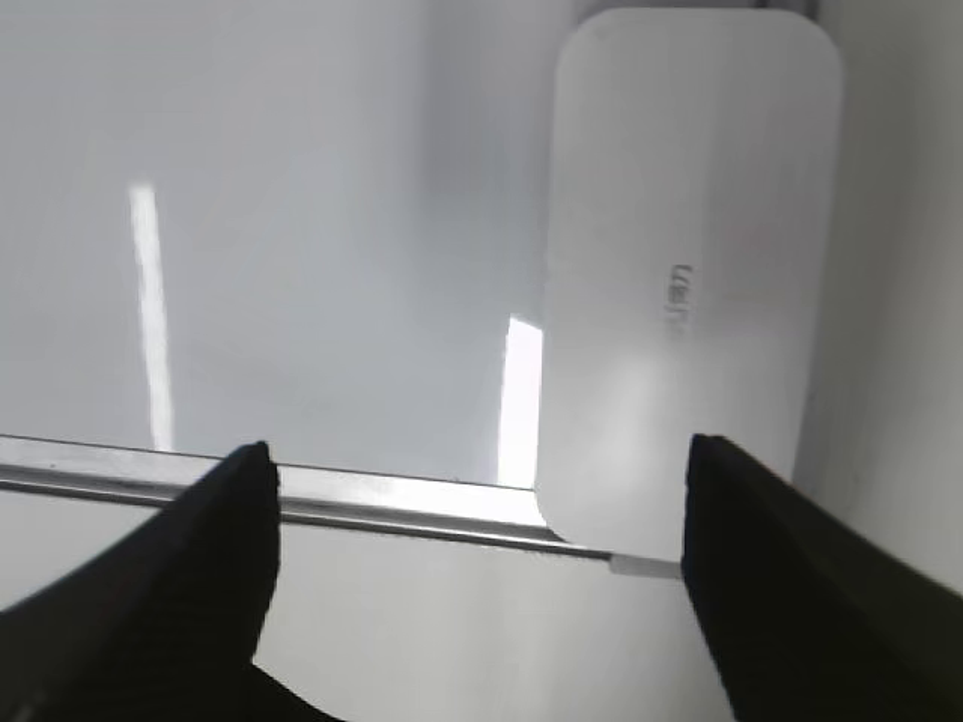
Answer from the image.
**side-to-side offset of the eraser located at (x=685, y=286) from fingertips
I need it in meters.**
0.051 meters to the right, approximately.

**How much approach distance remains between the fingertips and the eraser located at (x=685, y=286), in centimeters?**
Approximately 6.4 centimeters.

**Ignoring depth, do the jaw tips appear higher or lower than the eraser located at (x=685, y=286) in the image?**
The jaw tips are lower in the image.

